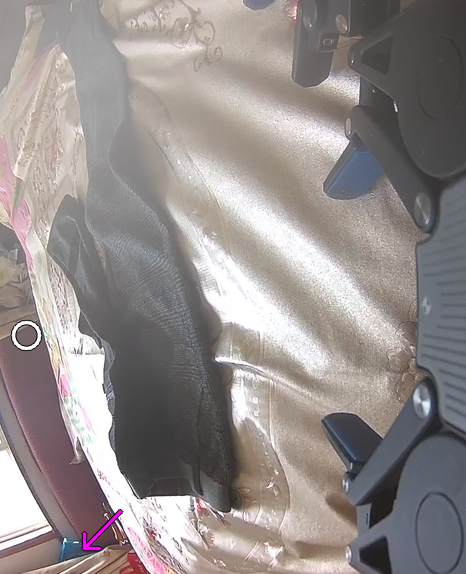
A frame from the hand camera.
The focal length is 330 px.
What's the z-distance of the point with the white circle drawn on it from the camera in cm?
182.0 centimeters
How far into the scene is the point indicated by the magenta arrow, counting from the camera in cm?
154.2 centimeters
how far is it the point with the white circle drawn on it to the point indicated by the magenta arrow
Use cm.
152.8 centimeters
